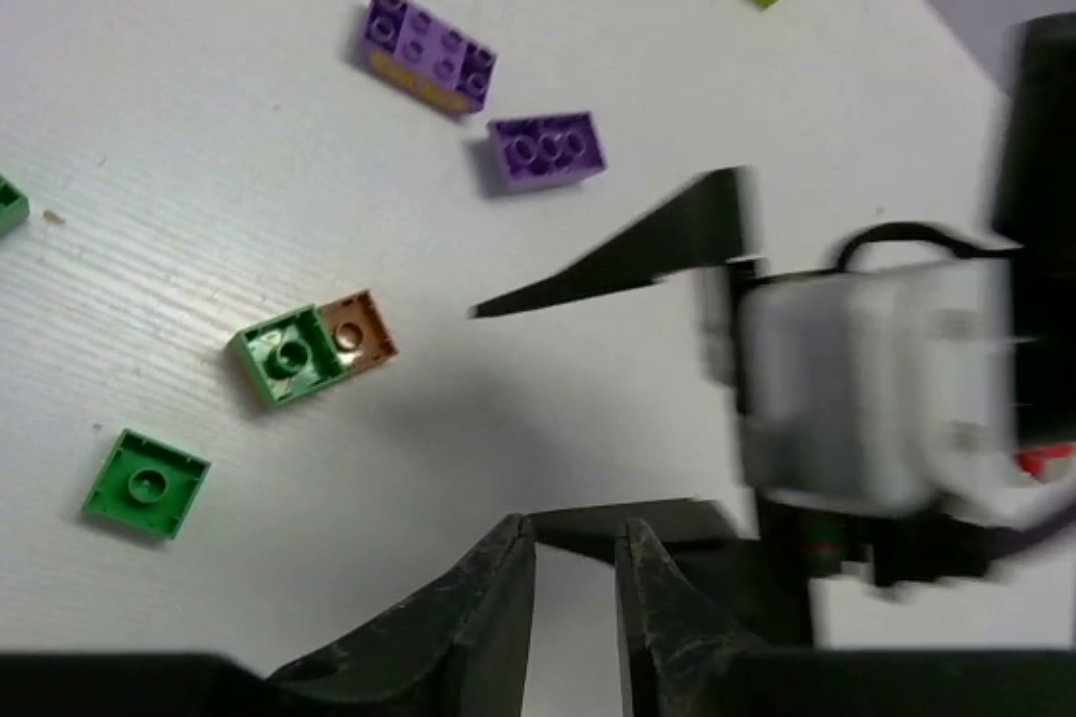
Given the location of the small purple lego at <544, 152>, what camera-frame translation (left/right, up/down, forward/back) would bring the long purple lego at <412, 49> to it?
right: 5.9 cm, then down: 3.5 cm, then forward: 3.5 cm
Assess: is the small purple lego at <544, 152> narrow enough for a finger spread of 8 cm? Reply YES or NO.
YES
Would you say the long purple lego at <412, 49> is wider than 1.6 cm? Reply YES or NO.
YES
